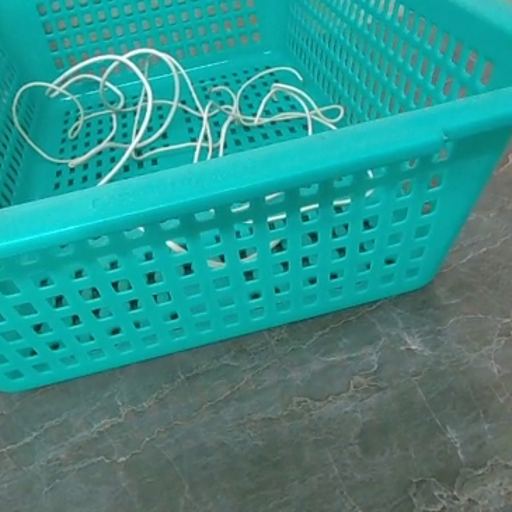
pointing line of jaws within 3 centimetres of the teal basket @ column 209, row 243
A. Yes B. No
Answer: A
